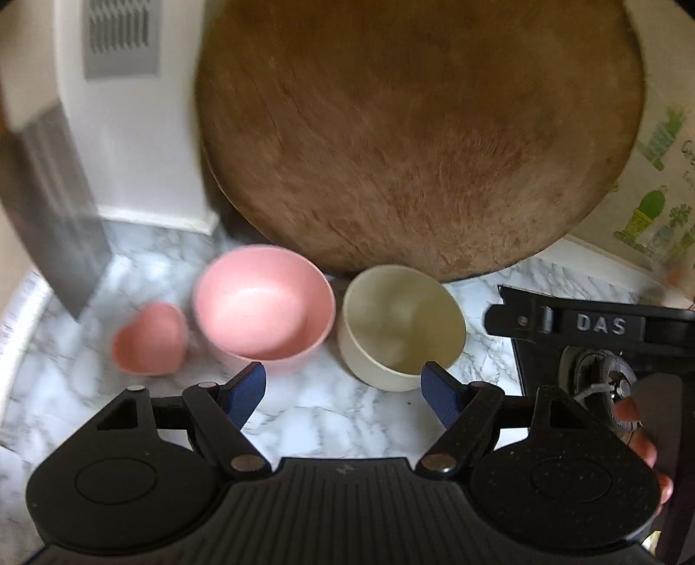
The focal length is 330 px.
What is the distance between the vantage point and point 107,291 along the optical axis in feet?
0.902

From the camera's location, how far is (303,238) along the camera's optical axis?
29.3 centimetres

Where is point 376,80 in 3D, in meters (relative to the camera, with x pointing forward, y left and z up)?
(0.175, -0.021, 0.132)

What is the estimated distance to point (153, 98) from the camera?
0.608 feet

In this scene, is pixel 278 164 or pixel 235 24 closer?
pixel 235 24

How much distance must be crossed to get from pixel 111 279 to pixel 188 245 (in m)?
0.101

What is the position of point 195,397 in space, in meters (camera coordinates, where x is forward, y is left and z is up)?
(0.087, 0.044, -0.033)

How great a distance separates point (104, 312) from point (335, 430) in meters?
0.251

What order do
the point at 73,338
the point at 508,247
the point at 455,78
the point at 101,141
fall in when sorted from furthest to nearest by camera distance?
the point at 508,247
the point at 73,338
the point at 101,141
the point at 455,78

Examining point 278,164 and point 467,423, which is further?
point 278,164

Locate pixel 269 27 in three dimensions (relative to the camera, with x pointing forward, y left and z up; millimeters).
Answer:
(139, 43, 152)

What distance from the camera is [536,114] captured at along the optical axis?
0.186 m

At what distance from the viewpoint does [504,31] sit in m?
0.137

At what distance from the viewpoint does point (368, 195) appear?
0.257m

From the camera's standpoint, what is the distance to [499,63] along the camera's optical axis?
0.157 metres

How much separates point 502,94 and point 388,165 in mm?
104

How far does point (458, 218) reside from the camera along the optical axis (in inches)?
11.09

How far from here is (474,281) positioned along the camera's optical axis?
40.2 centimetres

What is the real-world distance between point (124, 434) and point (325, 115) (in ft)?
0.679

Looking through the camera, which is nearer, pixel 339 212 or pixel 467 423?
pixel 467 423

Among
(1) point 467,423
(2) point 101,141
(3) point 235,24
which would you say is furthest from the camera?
(2) point 101,141

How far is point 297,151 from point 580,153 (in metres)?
0.241

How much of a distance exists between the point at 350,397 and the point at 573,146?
0.971 ft
